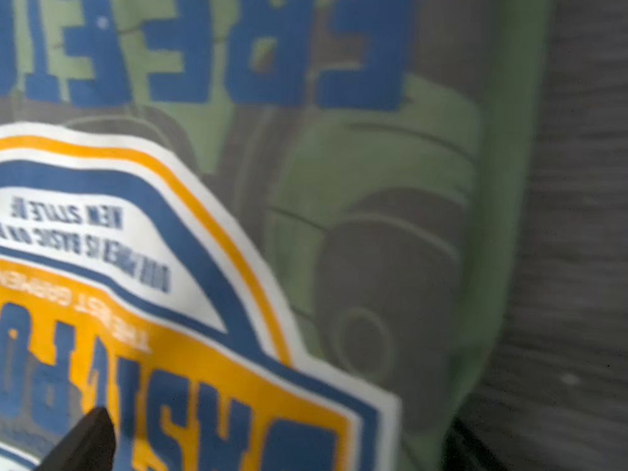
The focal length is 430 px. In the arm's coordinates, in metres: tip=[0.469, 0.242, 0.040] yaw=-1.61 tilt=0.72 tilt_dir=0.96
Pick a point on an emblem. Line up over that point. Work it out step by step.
Emblem: pixel (118, 326)
Where the gripper would land: (273, 423)
Offset right in the picture ≈ -0.038 m
Offset up in the picture ≈ 0.017 m
Picture right, in the arm's axes = (cos(yaw), sin(yaw)) = (cos(-1.61), sin(-1.61)) = (-0.039, -0.999)
Picture up, in the arm's axes = (-sin(yaw), cos(yaw)) = (0.999, -0.039)
Move = offset right × picture right + offset up × picture up = -0.038 × (-0.039, -0.999) + 0.017 × (0.999, -0.039) = (0.018, 0.037) m
Goal = tip + move = (0.469, 0.242) + (0.018, 0.037) = (0.487, 0.279) m
Length of the move = √(0.018² + 0.037²) = 0.041 m
Lined up before moving (within 0.02 m)? 0.041 ≥ 0.02, so no
